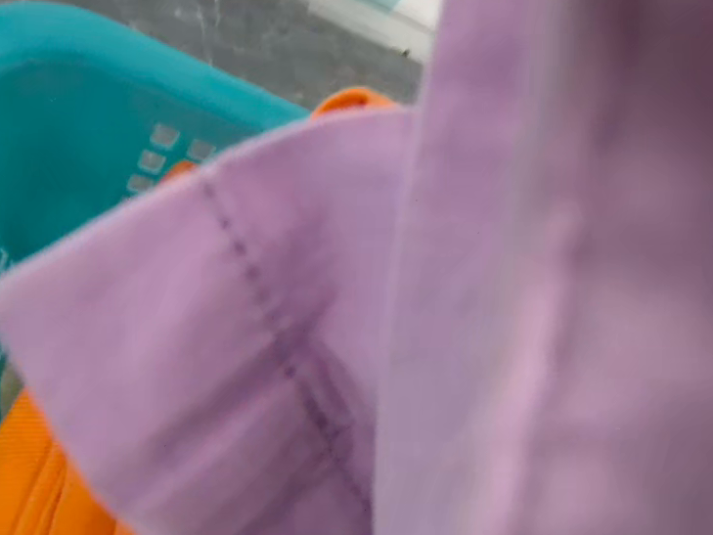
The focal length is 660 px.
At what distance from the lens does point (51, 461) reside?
20.4cm

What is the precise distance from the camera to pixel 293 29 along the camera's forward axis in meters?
0.362

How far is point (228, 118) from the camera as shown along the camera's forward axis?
0.683 ft

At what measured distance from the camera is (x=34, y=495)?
0.657ft

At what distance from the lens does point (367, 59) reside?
380 millimetres

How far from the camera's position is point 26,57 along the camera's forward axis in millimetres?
186

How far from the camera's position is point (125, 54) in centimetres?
19.7
